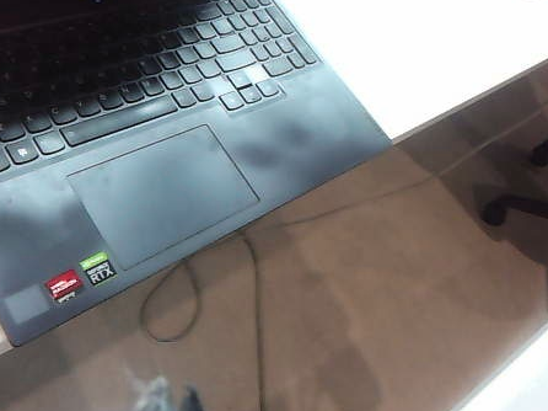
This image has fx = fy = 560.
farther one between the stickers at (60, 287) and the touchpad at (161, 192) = touchpad
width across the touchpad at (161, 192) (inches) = 3.0
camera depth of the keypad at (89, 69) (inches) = 16.7
